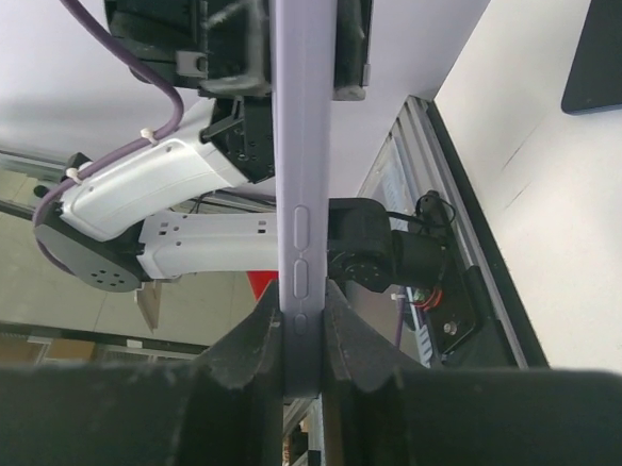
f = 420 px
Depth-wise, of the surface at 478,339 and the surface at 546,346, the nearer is the surface at 546,346.
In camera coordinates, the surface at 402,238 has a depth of 45.3 cm.
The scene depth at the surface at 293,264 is 10.3 cm.
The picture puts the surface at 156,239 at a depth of 41.2 cm.
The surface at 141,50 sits 24.1 cm from the camera.
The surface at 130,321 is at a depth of 259.1 cm.
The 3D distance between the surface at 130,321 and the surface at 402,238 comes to 253.1 cm.
